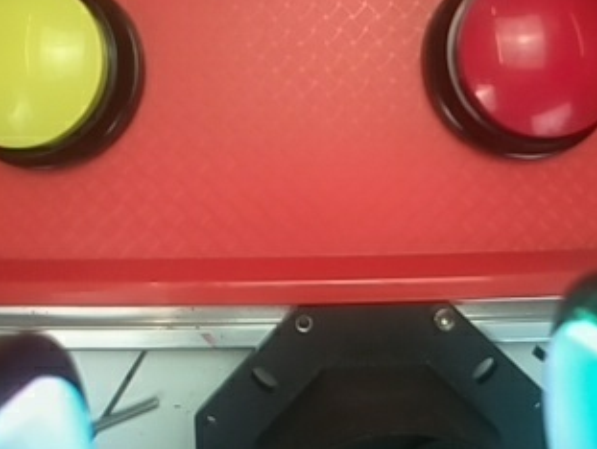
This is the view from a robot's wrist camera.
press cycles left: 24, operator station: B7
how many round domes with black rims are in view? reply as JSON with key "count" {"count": 2}
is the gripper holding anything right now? no, nothing
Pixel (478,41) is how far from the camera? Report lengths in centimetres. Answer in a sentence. Looking through the camera, pixel (478,41) is about 24.8 centimetres away.
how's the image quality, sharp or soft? a bit soft, with glare
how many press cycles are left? 24 cycles
